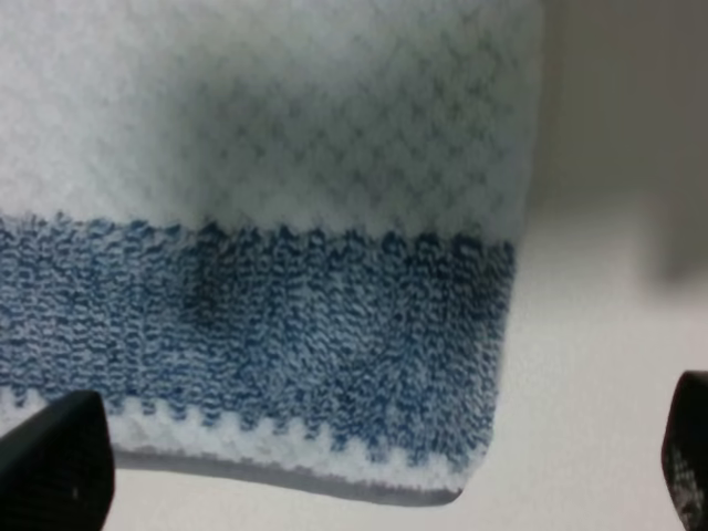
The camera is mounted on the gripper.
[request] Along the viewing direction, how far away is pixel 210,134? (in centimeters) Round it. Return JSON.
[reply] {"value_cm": 14}
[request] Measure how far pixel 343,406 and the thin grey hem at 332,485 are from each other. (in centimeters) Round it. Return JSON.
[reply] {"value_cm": 2}
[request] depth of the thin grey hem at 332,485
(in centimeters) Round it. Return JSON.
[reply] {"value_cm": 15}
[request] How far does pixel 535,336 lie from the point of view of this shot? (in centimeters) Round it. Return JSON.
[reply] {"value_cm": 16}
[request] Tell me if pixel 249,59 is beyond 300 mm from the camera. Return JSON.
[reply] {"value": false}
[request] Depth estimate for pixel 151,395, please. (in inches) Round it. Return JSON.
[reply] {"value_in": 6}
